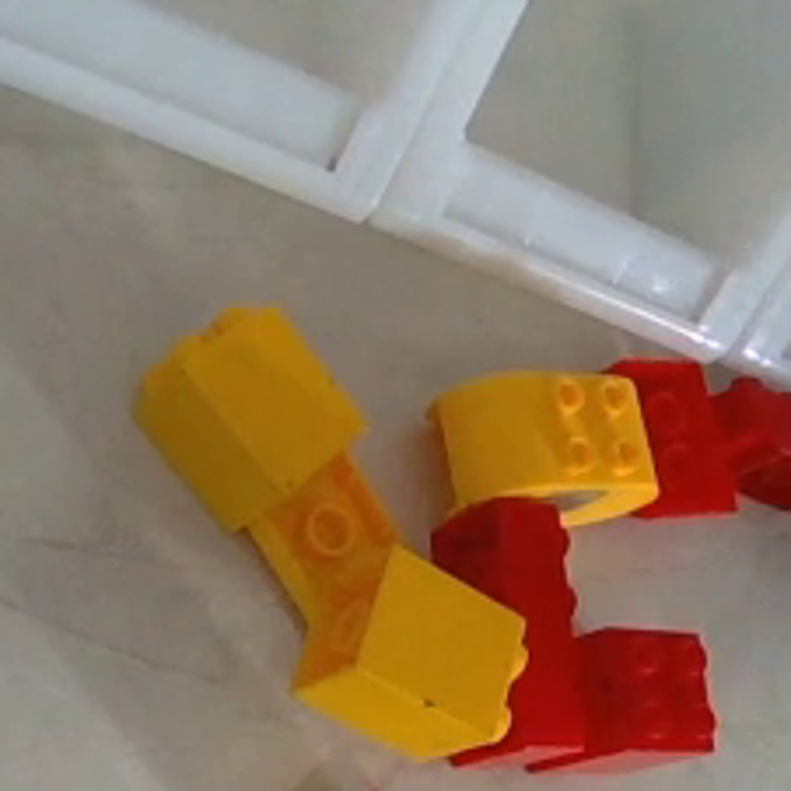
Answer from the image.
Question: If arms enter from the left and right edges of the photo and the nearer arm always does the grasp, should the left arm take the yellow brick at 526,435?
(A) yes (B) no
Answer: B

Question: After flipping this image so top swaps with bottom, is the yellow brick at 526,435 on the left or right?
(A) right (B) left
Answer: A

